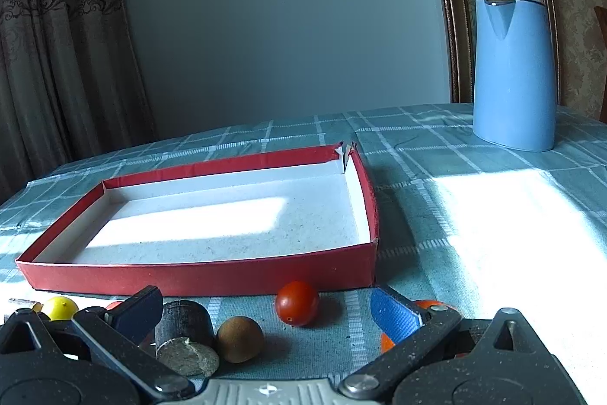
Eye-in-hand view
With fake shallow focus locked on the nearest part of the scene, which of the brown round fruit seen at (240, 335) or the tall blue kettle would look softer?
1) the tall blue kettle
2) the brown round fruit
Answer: 1
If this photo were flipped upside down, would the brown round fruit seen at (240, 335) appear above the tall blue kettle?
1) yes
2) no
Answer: 1
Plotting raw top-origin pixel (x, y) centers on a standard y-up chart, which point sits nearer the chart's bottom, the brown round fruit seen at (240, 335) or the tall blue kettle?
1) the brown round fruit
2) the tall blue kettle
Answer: 2
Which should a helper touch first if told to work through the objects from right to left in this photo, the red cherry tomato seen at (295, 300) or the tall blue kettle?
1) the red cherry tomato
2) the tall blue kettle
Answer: 2
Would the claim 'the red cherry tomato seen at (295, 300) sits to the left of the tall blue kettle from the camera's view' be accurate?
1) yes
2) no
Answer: 1
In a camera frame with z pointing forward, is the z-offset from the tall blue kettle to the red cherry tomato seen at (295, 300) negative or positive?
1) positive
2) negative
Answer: 2
